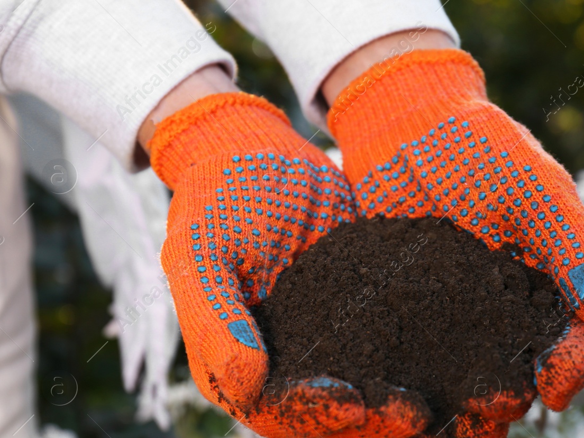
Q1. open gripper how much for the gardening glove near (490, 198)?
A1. 10.3 cm

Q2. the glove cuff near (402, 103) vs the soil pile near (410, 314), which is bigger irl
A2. The soil pile

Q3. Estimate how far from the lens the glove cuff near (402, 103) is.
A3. 51.8 cm

